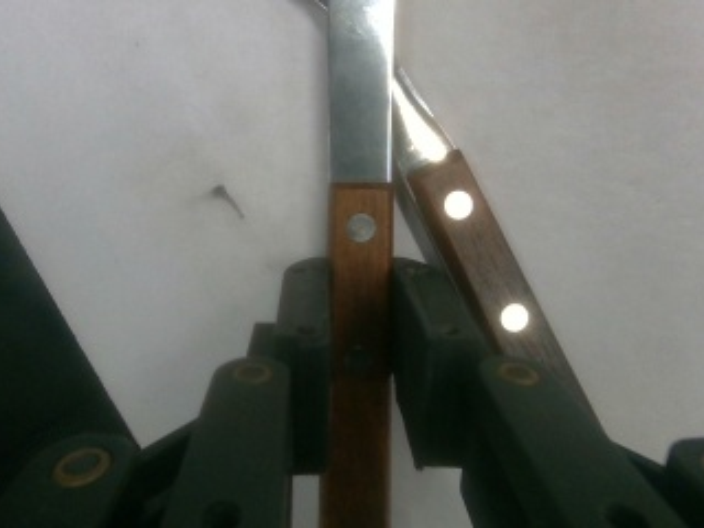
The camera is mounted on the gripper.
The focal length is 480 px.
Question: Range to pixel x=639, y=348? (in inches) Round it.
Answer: 5in.

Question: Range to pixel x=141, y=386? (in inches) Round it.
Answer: 4in.

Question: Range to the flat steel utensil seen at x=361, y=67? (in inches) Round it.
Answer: 4in.

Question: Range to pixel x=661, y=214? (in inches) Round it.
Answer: 5in.

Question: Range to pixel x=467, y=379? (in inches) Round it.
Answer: 3in.

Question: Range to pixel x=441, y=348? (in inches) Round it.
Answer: 3in.

